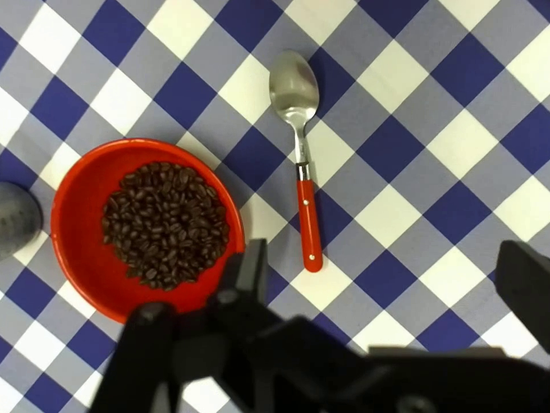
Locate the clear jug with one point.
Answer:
(6, 214)

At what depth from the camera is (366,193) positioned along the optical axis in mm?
368

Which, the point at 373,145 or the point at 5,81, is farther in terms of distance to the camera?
the point at 5,81

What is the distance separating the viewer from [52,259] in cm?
43.2

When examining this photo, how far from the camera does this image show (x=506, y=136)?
0.340 metres

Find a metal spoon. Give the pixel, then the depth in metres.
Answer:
[309, 223], 0.367 metres

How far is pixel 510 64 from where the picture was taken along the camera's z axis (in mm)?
326

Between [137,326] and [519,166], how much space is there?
34.6 cm

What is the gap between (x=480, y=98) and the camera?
1.102ft

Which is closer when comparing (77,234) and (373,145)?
(373,145)

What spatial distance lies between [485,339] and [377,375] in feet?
1.204

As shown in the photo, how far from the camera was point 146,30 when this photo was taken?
1.196 feet

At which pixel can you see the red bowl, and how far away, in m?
[78,229], 0.384 m

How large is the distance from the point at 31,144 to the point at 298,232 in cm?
26.1

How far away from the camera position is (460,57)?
33.1 cm

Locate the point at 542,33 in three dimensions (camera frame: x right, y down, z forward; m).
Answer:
(0.209, -0.135, 0.317)

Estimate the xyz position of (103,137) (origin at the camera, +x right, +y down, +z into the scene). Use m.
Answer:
(-0.156, -0.062, 0.394)

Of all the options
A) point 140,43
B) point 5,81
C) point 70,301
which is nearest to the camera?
point 140,43

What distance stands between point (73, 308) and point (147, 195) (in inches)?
6.23

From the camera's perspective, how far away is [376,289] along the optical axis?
38.9cm
